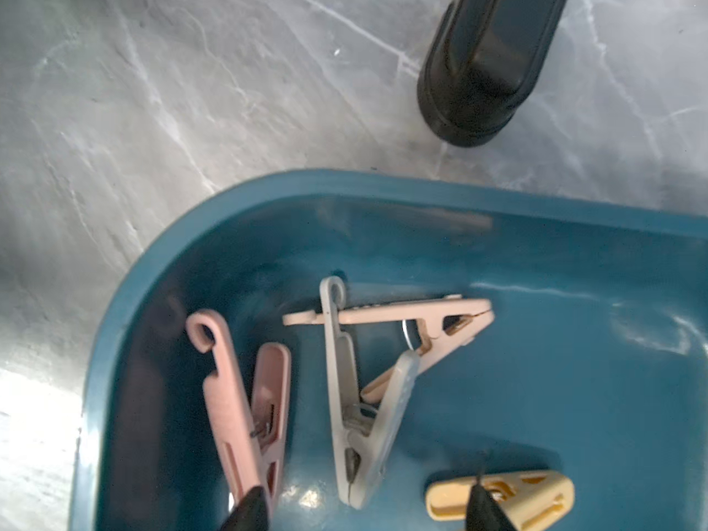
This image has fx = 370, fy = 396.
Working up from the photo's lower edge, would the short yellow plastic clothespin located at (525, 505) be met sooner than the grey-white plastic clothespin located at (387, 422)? Yes.
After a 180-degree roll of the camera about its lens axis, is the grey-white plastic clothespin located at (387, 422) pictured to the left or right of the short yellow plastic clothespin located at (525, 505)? Right.
